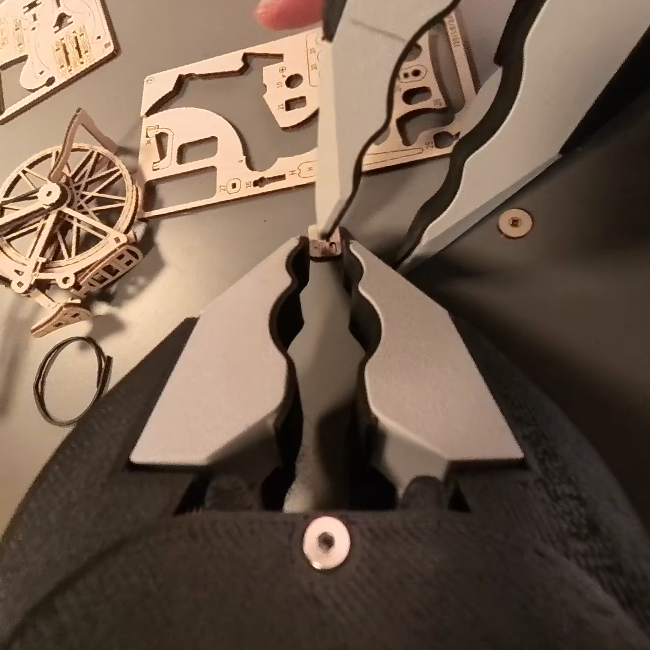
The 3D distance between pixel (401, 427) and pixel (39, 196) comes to 193mm.
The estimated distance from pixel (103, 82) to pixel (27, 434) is 196mm.
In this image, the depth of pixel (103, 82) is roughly 215mm.
